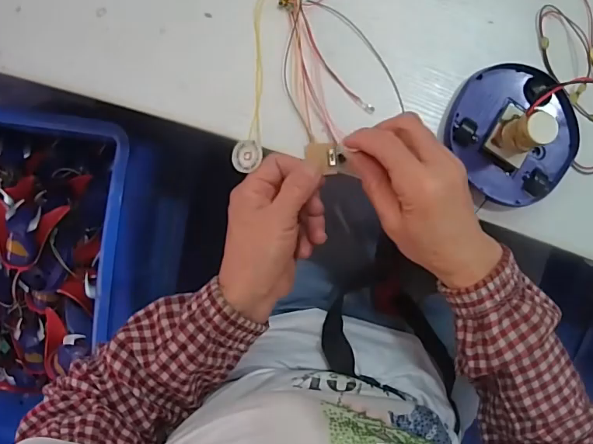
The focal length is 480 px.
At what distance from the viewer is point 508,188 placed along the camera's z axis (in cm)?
34.9

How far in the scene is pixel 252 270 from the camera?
336mm

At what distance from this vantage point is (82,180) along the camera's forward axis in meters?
0.641

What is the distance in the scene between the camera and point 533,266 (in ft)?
1.969

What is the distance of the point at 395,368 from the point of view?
0.421m

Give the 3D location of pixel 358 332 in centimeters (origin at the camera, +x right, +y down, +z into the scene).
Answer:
(5.8, 10.5, 44.5)

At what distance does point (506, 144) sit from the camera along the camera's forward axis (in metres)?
0.335

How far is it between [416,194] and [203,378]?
0.218 meters

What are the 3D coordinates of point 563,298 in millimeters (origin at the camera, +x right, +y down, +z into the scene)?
(484, 141, 765)

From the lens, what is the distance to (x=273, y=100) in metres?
0.368

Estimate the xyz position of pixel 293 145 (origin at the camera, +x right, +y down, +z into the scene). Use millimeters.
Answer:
(-2, -59, 370)

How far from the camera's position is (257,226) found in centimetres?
34.1

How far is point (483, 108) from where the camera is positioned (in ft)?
1.136
